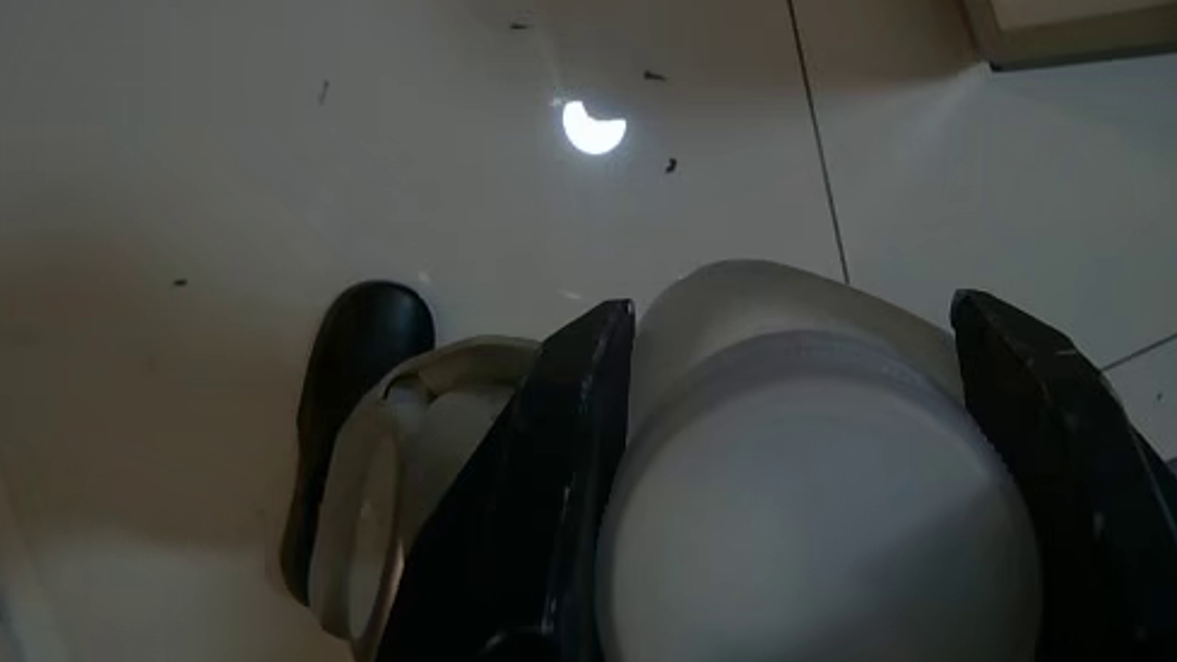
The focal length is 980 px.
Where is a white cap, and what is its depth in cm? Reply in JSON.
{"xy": [812, 557], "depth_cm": 7.4}
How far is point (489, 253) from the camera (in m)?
0.640
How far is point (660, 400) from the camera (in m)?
0.083
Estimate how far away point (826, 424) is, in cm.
7.6
